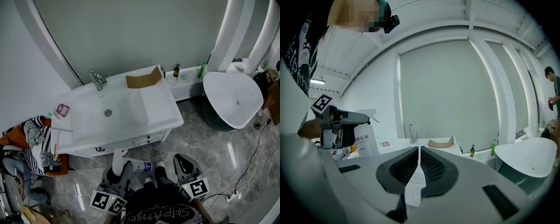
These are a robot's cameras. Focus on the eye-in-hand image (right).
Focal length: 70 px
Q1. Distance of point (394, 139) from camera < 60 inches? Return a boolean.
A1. true

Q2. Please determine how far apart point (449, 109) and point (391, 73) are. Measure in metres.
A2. roughly 1.140 metres

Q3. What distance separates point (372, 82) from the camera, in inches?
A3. roughly 47.1 inches

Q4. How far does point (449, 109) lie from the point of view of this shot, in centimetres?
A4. roughly 91.7 centimetres

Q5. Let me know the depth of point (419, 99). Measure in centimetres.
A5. roughly 105.4 centimetres

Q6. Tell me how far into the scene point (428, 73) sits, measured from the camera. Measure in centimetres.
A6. roughly 102.8 centimetres

